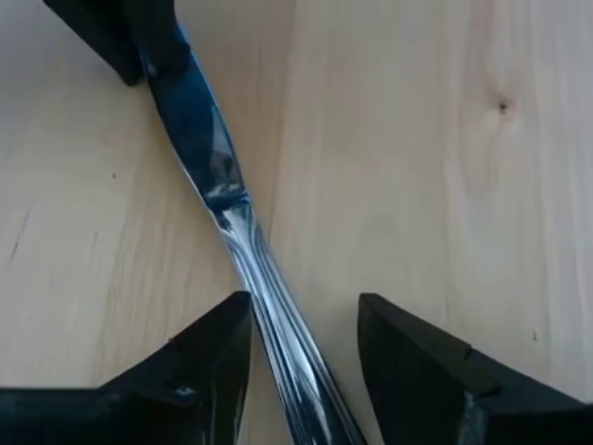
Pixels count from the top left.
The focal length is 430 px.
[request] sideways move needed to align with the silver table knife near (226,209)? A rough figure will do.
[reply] Laterally, the silver table knife near (226,209) lies away from the gripper tips by 0.02 m to the left.
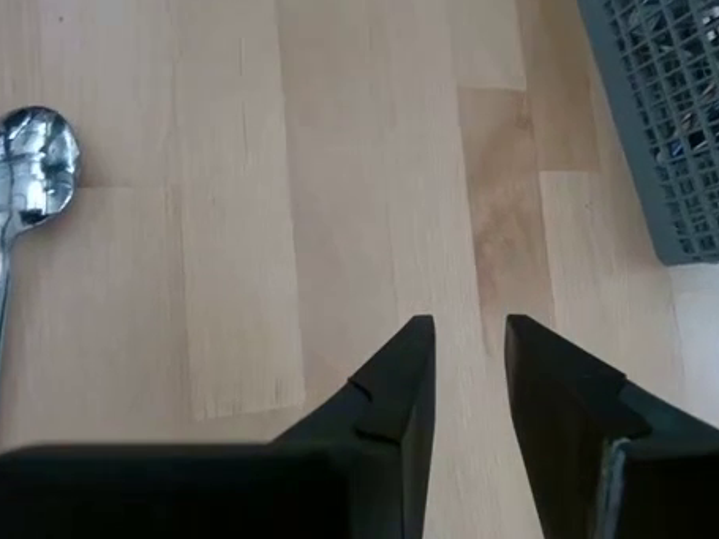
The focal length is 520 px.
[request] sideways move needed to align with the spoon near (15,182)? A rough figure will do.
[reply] Laterally, the spoon near (15,182) lies away from the gripper tips by 0.16 m to the left.
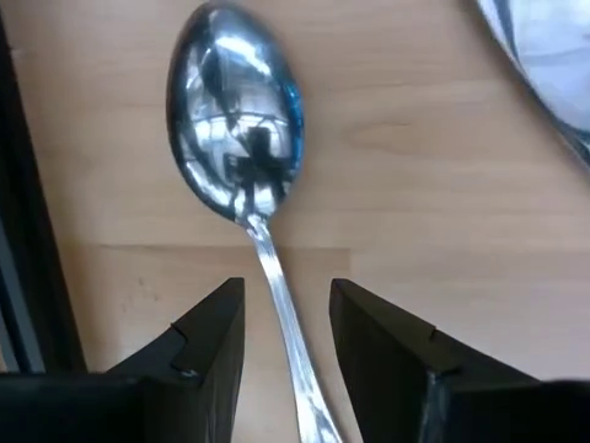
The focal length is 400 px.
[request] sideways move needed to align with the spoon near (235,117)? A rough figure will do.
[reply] Laterally, the spoon near (235,117) lies away from the gripper tips by 0.01 m to the left.
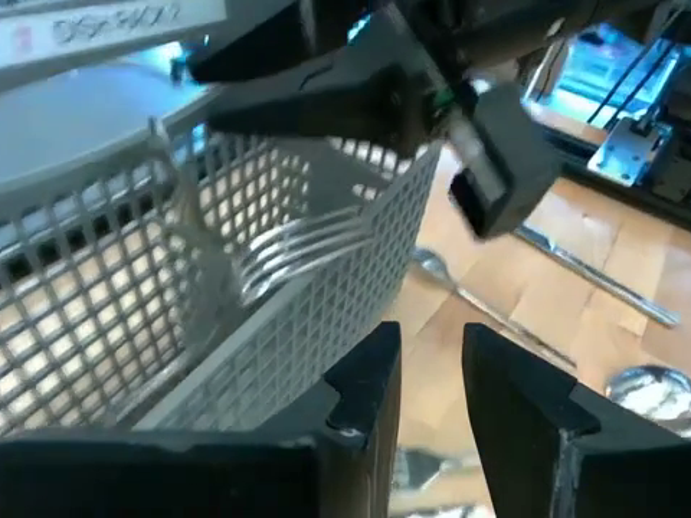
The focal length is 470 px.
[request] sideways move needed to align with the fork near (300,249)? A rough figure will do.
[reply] Laterally, the fork near (300,249) lies away from the gripper tips by 0.04 m to the left.
